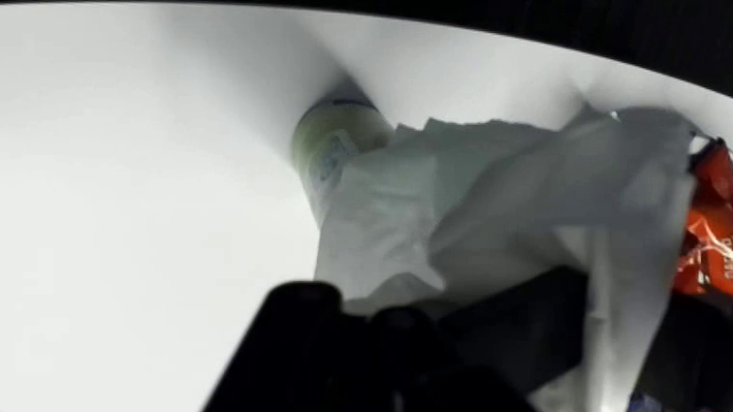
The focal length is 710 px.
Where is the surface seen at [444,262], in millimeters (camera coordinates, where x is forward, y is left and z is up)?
(154, -17, -12)

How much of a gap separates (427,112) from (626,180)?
224 mm

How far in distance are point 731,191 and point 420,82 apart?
0.174 m

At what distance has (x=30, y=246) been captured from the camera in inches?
13.76

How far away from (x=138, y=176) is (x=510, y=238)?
24.3 centimetres

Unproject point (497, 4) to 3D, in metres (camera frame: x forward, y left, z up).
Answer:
(1.183, -0.223, 0.341)

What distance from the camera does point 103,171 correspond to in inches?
13.55

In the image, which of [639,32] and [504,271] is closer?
[504,271]

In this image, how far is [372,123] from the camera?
311 millimetres

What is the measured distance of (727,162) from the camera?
1.183ft

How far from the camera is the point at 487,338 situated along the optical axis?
0.127 meters

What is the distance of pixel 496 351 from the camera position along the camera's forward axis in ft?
0.423

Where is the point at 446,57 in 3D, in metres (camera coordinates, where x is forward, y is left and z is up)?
(0.359, -0.041, 0.076)

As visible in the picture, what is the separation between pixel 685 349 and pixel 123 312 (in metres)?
0.300

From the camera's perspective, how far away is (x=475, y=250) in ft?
0.501

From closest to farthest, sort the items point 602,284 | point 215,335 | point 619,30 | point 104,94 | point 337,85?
point 602,284 < point 104,94 < point 337,85 < point 215,335 < point 619,30

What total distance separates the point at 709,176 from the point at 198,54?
262mm

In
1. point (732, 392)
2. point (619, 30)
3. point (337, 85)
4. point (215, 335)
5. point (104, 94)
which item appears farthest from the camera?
point (619, 30)

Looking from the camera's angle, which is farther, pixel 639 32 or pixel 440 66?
pixel 639 32

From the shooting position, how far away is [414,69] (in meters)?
0.358

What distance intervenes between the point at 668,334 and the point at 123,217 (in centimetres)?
27.9

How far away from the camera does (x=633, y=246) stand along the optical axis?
142 millimetres

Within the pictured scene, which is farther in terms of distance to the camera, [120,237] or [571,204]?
[120,237]
